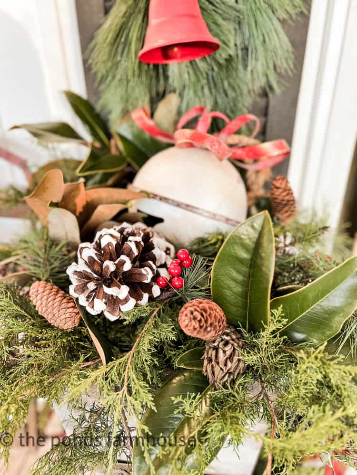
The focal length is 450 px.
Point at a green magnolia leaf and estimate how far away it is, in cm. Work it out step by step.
Pixel: (245, 273)
Edge pixels: (237, 325), (253, 216)
Apparent size = √((253 − 237)² + (325 − 216)²) = 110 px
Physical size ≈ 10.1 cm
Depth = focal length × physical size ÷ apparent size = 450 × 10.1 ÷ 110 = 41.3 cm
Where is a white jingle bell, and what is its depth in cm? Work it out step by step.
Pixel: (192, 190)
Edge pixels: (133, 180), (247, 205)
Apparent size = √((247 − 133)² + (205 − 180)²) = 117 px
Physical size ≈ 13.7 cm
Depth = focal length × physical size ÷ apparent size = 450 × 13.7 ÷ 117 = 52.7 cm
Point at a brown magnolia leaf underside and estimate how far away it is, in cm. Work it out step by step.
Pixel: (46, 194)
Edge pixels: (36, 214), (59, 170)
Apparent size = √((59 − 36)² + (214 − 170)²) = 50 px
Physical size ≈ 5.2 cm
Depth = focal length × physical size ÷ apparent size = 450 × 5.2 ÷ 50 = 46.8 cm
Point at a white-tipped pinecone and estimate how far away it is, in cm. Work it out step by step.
Pixel: (119, 269)
Edge pixels: (78, 298), (163, 239)
Apparent size = √((163 − 78)² + (298 − 239)²) = 103 px
Physical size ≈ 9.9 cm
Depth = focal length × physical size ÷ apparent size = 450 × 9.9 ÷ 103 = 43.3 cm
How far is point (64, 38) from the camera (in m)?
0.65
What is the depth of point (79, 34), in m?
0.65
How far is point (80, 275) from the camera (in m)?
0.43
